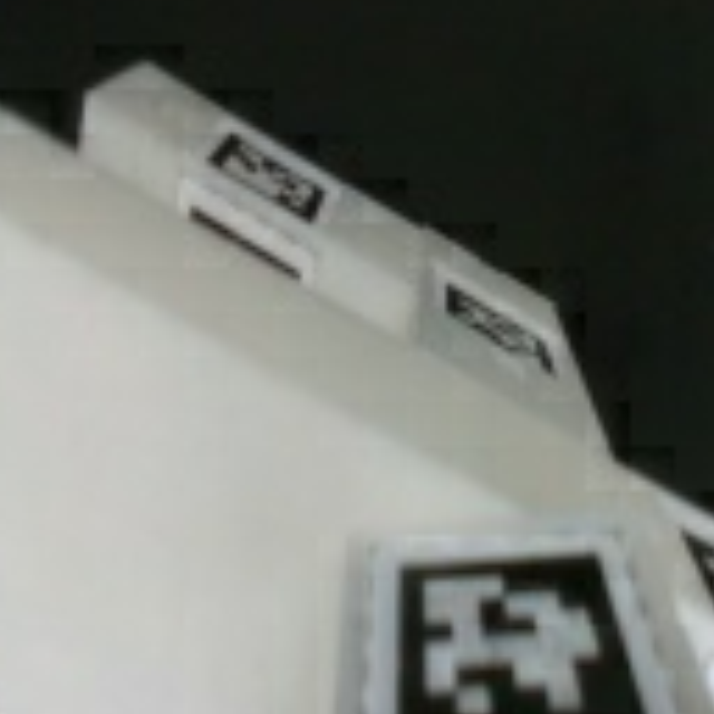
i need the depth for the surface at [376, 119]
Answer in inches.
approx. 7.3 in
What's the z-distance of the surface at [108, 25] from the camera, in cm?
approx. 19.0 cm
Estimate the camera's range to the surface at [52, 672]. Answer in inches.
approx. 3.8 in
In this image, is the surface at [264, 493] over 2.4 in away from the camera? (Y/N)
Y
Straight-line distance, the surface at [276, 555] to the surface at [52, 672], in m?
approx. 0.025 m
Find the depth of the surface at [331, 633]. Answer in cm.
approx. 9.3 cm
